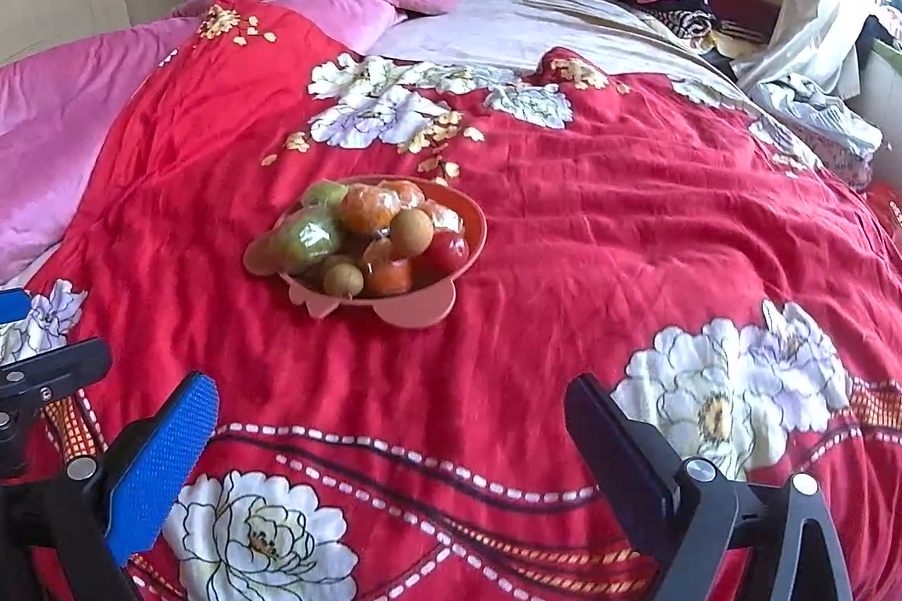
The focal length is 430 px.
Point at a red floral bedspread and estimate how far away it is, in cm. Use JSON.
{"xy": [393, 527], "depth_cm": 16.4}
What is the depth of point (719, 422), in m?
0.157
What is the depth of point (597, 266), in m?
0.259
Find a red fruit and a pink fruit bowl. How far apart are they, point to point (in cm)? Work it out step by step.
Red fruit: pixel (448, 249), depth ≈ 25.3 cm
Pink fruit bowl: pixel (424, 306), depth ≈ 24.2 cm
Offset across the image ≈ 3.6 cm
Depth offset = 25.3 − 24.2 = 1.1 cm
Straight-line distance = √(offset across the image² + depth offset²) = √(3.6² + 1.1²) = 3.8 cm
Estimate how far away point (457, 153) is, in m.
0.371
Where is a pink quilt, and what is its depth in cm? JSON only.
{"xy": [35, 112], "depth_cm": 38.0}
